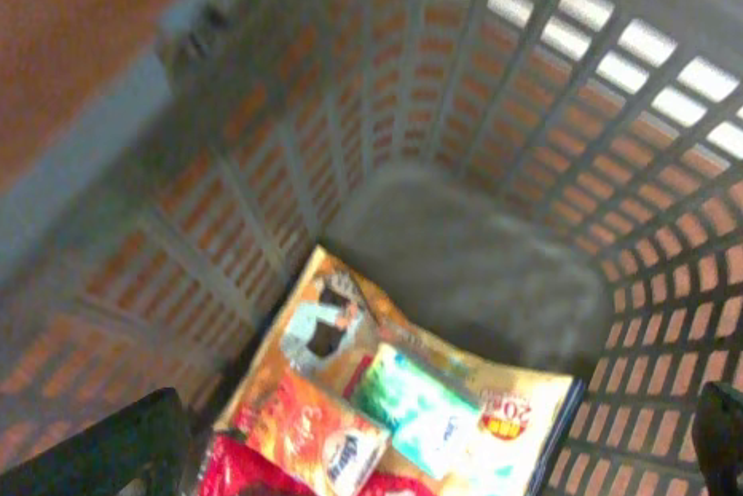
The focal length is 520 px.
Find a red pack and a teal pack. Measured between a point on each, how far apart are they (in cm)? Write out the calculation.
Red pack: at (246, 487), depth ≈ 30.5 cm
Teal pack: at (405, 394), depth ≈ 31.6 cm
Offset in the image plane ≈ 10.7 cm
Depth offset = 31.6 − 30.5 = 1.1 cm
Straight-line distance = √(offset in the image plane² + depth offset²) = √(10.7² + 1.1²) = 10.8 cm
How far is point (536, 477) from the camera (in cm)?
34.2
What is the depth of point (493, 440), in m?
0.330
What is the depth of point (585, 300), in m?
0.424
